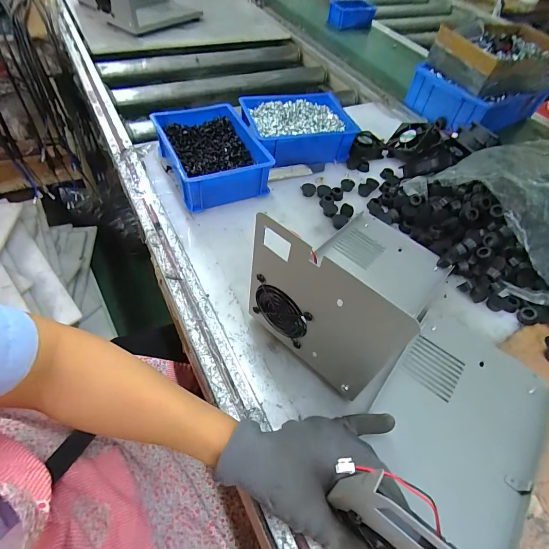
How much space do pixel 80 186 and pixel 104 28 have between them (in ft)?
1.860

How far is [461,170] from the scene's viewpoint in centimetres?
53.7

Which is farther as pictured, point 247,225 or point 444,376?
point 247,225

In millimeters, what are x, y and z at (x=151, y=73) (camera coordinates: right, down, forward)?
(-324, -528, 867)

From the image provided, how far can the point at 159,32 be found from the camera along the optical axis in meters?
0.921

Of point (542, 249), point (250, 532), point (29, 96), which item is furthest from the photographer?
point (29, 96)

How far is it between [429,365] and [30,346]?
39.3 centimetres

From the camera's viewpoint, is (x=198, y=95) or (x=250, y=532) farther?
(x=198, y=95)

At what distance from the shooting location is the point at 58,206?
4.023ft

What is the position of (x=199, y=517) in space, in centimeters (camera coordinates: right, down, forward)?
(-8.8, 28.4, 36.7)

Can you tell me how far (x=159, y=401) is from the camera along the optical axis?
0.881 feet

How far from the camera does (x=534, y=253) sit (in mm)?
441

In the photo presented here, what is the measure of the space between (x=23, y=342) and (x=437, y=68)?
893 millimetres

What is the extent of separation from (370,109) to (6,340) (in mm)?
835

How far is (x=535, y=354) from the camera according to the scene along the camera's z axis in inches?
16.11

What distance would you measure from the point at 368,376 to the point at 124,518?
0.297m

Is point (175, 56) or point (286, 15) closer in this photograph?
point (175, 56)

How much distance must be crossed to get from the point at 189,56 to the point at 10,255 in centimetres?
75.4

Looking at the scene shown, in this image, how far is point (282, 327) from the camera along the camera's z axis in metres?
0.347

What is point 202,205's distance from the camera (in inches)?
20.38

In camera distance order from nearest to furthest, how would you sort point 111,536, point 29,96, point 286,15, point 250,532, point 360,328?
point 360,328, point 111,536, point 250,532, point 29,96, point 286,15

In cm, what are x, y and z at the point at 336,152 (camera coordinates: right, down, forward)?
(11.7, -22.9, 62.0)

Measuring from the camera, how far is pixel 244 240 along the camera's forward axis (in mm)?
491
